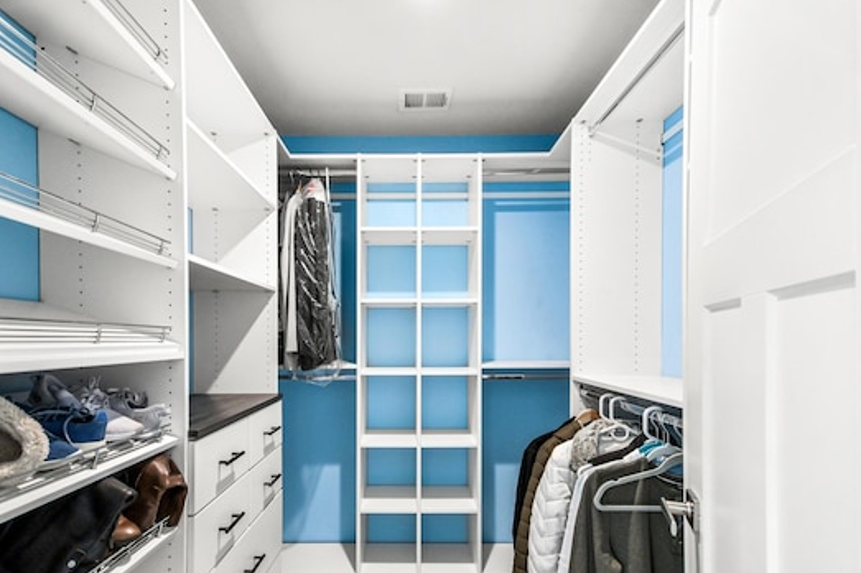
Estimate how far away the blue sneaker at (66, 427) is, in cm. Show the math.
Edges: (32, 415), (108, 417)
Real size parallel to the image plane ≈ 16.4 cm
Apparent size = √((108 - 32)² + (417 - 415)²) = 76 px
Focal length ≈ 480 px
Depth = focal length × real size / apparent size = 480 × 16.4 / 76 = 103.6 cm
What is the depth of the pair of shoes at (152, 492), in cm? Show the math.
Edges: (167, 453), (167, 525)
Real size parallel to the image plane ≈ 18.1 cm
Apparent size = 525 - 453 = 72 px
Depth = focal length × real size / apparent size = 480 × 18.1 / 72 = 120.7 cm
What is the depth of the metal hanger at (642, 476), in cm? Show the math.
Edges: (593, 499), (681, 460)
Real size parallel to the image plane ≈ 26.8 cm
Apparent size = √((681 - 593)² + (499 - 460)²) = 96 px
Depth = focal length × real size / apparent size = 480 × 26.8 / 96 = 134.0 cm
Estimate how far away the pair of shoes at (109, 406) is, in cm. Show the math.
Edges: (89, 377), (130, 437)
Real size parallel to the image plane ≈ 17.8 cm
Apparent size = √((130 - 89)² + (437 - 377)²) = 73 px
Depth = focal length × real size / apparent size = 480 × 17.8 / 73 = 117.0 cm
